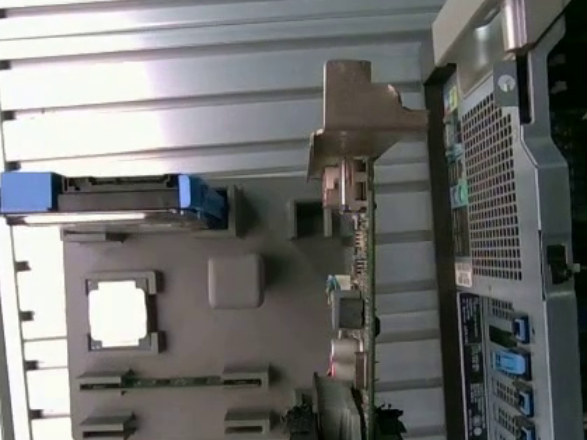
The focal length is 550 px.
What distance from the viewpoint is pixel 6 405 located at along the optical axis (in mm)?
441

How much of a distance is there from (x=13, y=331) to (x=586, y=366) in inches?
17.97

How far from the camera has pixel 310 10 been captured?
1.485ft

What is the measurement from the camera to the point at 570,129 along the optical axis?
16.71 inches

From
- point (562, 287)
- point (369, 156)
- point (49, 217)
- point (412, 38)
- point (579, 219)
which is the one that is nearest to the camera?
point (369, 156)

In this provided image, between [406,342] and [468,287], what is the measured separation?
7.4 cm

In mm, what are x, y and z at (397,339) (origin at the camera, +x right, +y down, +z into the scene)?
(84, 97, 436)

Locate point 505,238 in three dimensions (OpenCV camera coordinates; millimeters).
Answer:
(125, 11, 321)

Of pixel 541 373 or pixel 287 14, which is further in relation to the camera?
pixel 287 14

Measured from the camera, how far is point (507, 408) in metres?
0.381

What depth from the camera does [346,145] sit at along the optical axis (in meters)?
0.140

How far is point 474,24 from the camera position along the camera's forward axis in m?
0.319

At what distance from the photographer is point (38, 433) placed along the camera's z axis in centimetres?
43.8

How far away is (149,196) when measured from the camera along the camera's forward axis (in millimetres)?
290

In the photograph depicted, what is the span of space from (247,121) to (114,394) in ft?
0.771

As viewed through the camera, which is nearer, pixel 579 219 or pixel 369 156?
pixel 369 156

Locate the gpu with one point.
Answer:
(349,334)

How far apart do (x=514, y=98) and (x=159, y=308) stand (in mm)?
296
